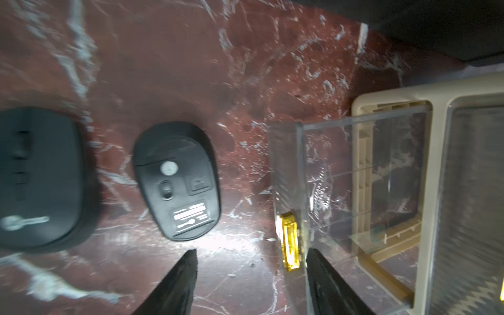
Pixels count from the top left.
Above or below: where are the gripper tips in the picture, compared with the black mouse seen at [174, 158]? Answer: Below
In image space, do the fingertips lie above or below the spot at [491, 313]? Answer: Above
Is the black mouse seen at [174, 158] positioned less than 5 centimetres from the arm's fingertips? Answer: Nope
